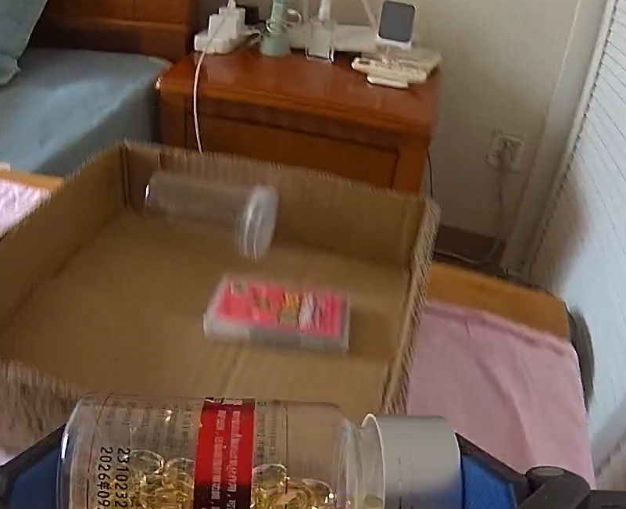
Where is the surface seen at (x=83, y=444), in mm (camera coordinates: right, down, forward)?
(-46, 38, 106)

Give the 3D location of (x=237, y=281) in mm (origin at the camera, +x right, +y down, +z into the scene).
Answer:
(-50, 18, 386)

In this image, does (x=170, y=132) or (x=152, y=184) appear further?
(x=170, y=132)

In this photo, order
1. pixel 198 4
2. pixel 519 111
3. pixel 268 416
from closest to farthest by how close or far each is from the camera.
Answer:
pixel 268 416
pixel 198 4
pixel 519 111

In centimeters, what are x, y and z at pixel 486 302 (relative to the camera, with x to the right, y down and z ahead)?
(13.6, 3.6, 44.2)

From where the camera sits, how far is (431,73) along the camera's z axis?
3.670 feet

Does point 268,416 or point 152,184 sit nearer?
point 268,416

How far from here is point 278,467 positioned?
109 mm

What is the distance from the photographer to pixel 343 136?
949 millimetres

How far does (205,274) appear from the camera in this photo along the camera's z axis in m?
0.407

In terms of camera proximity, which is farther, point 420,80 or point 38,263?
point 420,80

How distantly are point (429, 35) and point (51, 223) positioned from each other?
1044mm

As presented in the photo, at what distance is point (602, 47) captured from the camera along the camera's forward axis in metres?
1.053

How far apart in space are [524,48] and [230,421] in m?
1.262

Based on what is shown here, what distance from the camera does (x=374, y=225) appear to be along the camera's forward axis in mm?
431

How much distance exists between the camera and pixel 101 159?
41.9cm

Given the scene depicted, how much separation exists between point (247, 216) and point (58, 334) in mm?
151

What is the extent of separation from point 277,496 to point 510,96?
4.225 feet

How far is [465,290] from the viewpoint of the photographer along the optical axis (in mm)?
451

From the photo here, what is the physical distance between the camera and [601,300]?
2.873 ft

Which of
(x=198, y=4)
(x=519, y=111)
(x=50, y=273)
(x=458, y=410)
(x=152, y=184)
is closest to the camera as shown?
(x=458, y=410)

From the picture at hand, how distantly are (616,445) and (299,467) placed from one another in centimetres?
65.6

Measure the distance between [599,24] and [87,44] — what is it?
3.565 feet
